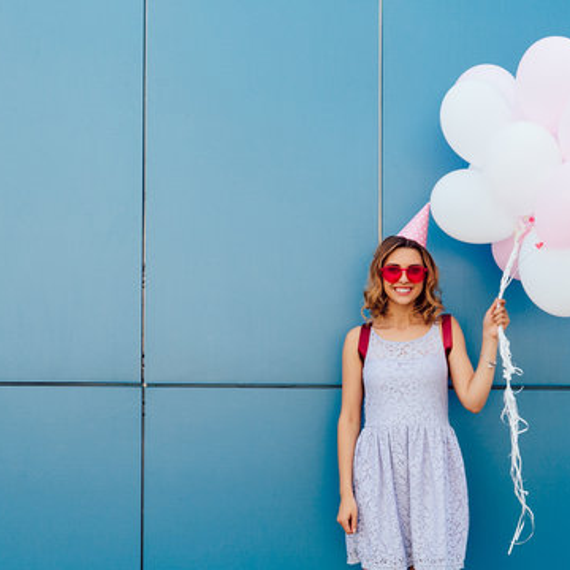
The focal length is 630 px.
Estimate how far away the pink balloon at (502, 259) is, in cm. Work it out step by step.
Edge pixels: (501, 240), (515, 279)
Real span ≈ 16.0 cm
Apparent span = √((515 - 501)² + (279 - 240)²) = 41 px
Distance from the camera = focal length · real span / apparent span = 630 · 16.0 / 41 = 245.9 cm
